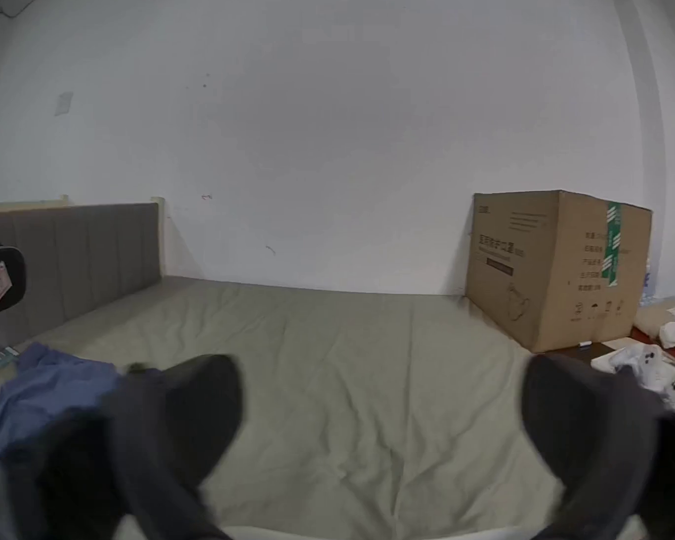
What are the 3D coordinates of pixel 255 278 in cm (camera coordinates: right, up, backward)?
(-38.6, -4.5, -129.2)

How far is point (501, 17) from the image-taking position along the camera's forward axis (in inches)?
34.50

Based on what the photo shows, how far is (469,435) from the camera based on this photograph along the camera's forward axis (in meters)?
0.426

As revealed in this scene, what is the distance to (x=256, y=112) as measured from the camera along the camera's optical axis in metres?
1.110

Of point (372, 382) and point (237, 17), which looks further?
point (237, 17)

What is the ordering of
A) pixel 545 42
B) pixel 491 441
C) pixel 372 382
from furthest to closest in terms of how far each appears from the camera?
pixel 545 42 → pixel 372 382 → pixel 491 441

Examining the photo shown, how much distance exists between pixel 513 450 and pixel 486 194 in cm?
99.7

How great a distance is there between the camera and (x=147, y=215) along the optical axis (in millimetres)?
1095

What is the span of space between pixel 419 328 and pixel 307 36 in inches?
53.25

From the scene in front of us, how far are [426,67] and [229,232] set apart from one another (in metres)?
1.199

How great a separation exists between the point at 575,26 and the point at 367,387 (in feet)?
7.166

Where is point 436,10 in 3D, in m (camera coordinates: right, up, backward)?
(0.449, 1.278, -0.916)

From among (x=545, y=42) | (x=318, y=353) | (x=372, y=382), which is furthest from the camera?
(x=545, y=42)

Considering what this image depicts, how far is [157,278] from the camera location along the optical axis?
47.39 inches

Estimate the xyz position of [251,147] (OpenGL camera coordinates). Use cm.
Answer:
(-40.3, 53.2, -115.2)

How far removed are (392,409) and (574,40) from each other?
206.8 centimetres

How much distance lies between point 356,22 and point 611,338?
1.738 meters

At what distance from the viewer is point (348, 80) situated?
41.56 inches

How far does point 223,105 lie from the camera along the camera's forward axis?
1104 mm

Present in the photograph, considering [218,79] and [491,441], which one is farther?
[218,79]

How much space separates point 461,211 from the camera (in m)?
1.179

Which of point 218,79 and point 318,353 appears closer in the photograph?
point 318,353

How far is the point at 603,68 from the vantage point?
843 millimetres
